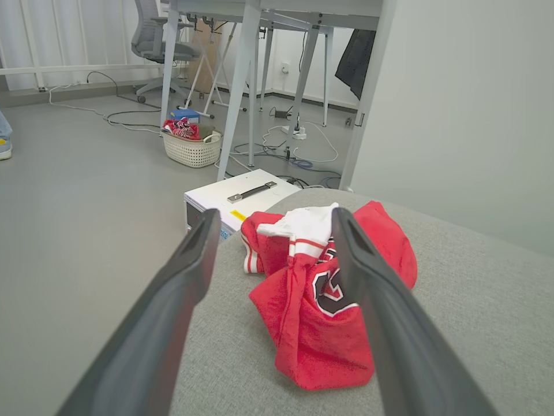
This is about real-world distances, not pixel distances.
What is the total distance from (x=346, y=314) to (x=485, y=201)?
23.43 inches

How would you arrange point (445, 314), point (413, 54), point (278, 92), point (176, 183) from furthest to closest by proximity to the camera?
point (278, 92), point (176, 183), point (413, 54), point (445, 314)

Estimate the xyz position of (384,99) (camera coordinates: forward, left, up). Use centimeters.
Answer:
(68.0, -25.8, 26.3)

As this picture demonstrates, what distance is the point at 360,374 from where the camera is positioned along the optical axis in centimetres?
23.0

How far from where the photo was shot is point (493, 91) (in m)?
0.559

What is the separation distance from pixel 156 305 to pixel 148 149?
1.736 metres

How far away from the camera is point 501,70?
539mm

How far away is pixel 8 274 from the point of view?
75.2 centimetres

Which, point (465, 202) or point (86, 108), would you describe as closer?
point (465, 202)

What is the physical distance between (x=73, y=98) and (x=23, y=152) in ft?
4.174

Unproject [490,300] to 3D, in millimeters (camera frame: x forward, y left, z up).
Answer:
(323, -239, -103)

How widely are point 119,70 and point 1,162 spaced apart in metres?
1.728

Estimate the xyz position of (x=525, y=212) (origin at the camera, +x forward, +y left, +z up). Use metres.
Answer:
(0.611, -0.532, -0.010)

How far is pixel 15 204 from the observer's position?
1.028 m

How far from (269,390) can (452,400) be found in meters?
0.215

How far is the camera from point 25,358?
576mm

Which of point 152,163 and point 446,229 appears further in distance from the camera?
point 152,163

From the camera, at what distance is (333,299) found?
257 millimetres

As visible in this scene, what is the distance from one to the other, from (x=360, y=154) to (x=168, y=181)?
916mm

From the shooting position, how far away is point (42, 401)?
516 mm

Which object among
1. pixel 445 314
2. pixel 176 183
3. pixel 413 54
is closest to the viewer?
pixel 445 314

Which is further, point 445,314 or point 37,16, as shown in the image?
point 37,16

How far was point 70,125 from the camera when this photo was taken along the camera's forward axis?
184.8 cm
